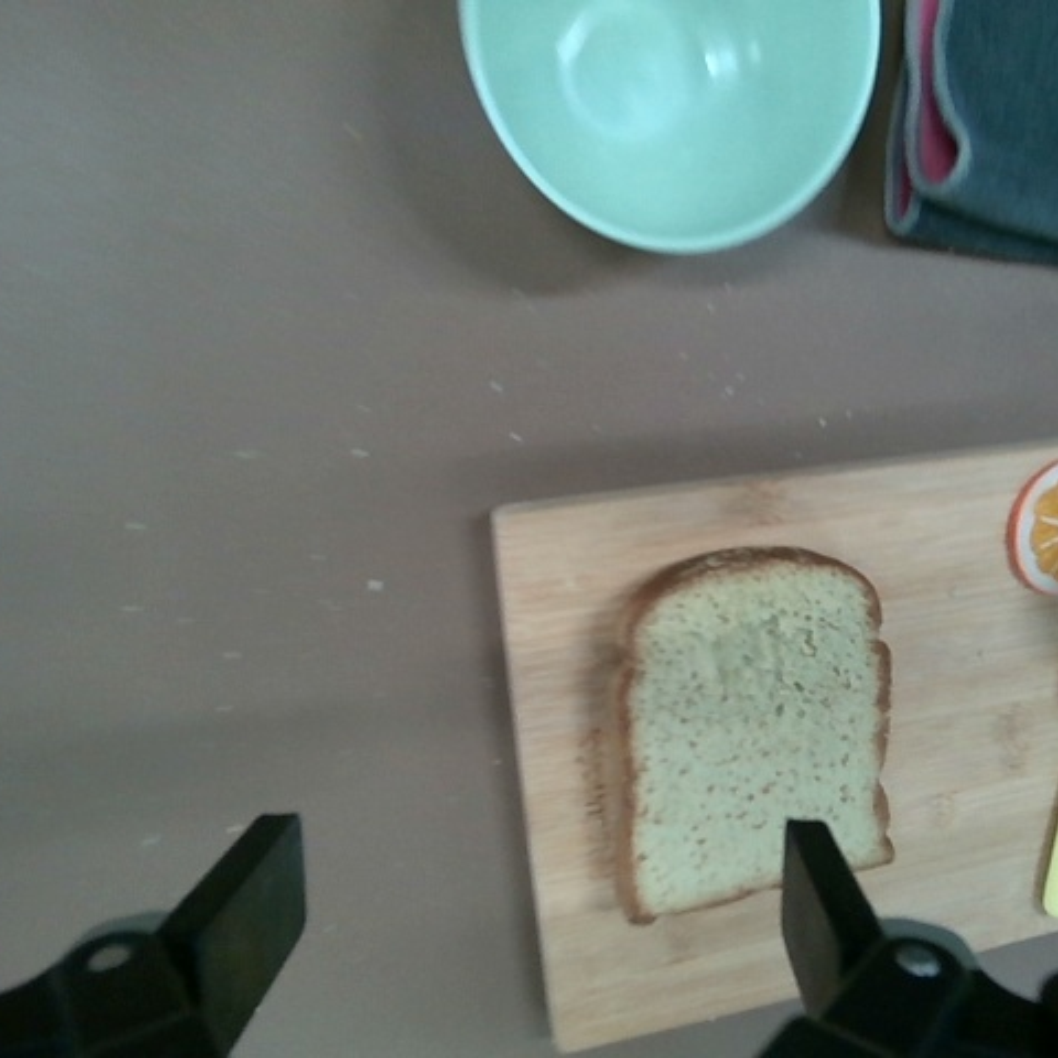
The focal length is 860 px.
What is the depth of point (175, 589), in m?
0.29
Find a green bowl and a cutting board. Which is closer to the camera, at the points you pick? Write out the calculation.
Green bowl: at (677, 122), depth ≈ 28.0 cm
Cutting board: at (986, 651), depth ≈ 35.8 cm
Comparison: 28.0 < 35.8
Closer to the camera: green bowl
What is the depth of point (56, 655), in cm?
29.1
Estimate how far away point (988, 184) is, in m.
0.28
